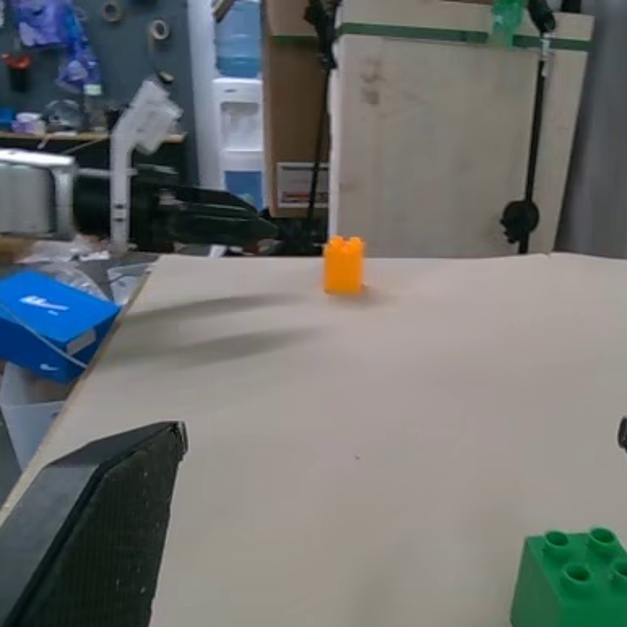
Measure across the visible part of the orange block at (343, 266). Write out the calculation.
Actual size ≈ 4.7 cm
Edges: (343, 239), (343, 294)
Size in the image = 294 - 239 = 55 px
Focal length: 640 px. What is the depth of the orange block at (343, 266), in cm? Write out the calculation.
Distance = focal length · actual size / size in the image = 640 · 4.7 / 55 = 54.7 cm
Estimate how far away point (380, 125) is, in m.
1.07
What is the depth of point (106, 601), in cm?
7.2
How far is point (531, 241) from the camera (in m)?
1.19
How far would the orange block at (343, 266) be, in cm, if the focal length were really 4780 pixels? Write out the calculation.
Distance = focal length · actual size / size in the image = 4780 · 4.7 / 55 = 408.5 cm
